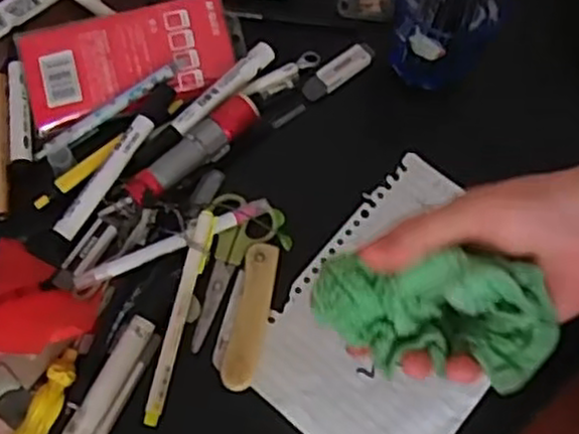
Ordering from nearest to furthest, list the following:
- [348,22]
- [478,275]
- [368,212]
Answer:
[478,275] < [368,212] < [348,22]

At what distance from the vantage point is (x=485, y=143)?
24.87 inches

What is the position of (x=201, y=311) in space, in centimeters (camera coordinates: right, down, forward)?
(-6.1, 6.5, 50.3)

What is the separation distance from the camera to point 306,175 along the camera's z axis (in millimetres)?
651

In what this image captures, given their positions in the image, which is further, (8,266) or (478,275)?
(8,266)

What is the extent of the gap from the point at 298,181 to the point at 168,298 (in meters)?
0.200

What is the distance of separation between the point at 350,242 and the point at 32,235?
0.229 metres

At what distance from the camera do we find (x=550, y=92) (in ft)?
2.007

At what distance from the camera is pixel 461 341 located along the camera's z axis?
1.229ft

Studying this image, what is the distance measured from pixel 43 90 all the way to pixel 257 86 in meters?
0.166

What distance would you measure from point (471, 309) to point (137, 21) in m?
0.341

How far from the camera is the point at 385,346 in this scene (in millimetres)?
373

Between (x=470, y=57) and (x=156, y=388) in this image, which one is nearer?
(x=156, y=388)

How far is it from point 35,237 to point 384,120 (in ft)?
0.984

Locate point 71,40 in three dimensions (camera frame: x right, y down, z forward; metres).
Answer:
(-0.170, -0.138, 0.551)

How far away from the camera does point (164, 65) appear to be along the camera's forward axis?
0.550 metres

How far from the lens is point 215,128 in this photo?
0.523 meters

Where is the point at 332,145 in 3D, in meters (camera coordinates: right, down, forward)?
(0.037, -0.062, 0.635)

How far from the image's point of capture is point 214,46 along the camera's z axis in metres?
0.568

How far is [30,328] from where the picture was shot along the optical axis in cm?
45.0

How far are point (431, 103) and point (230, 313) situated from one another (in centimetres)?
25.0

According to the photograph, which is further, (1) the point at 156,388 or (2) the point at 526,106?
(2) the point at 526,106

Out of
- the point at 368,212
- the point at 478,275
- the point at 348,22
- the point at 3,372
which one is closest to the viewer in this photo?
the point at 478,275
